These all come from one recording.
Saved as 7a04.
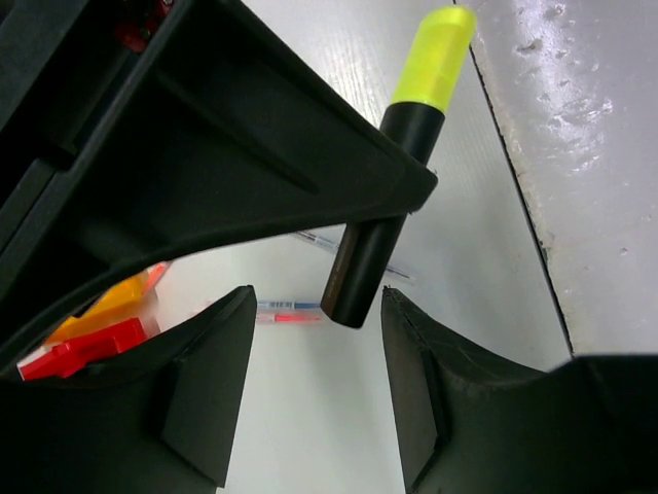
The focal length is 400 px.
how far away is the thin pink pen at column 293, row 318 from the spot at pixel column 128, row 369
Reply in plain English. 12.9 inches
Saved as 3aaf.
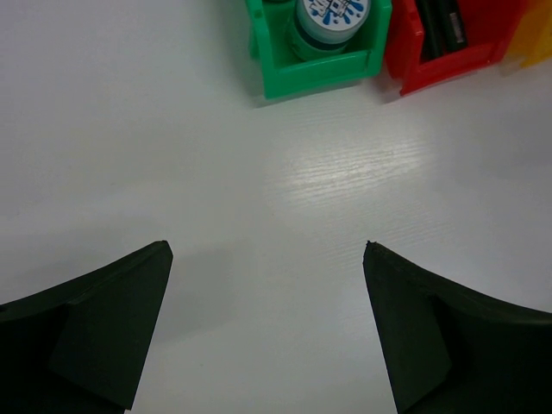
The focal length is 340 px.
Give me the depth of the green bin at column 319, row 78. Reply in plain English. The camera is 13.0 inches from the green bin at column 319, row 78.
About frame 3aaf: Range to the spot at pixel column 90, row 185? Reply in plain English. 13.1 inches.
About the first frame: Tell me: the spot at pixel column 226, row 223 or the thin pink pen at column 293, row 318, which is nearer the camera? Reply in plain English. The spot at pixel column 226, row 223 is the nearer one.
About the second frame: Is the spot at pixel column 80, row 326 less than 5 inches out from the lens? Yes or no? yes
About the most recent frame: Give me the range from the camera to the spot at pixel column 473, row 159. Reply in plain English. I'd estimate 15.3 inches.
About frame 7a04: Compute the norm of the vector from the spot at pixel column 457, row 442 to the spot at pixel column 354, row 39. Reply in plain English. About 15.0 inches apart.
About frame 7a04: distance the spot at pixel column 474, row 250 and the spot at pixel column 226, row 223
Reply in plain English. Looks like 11.2 inches.
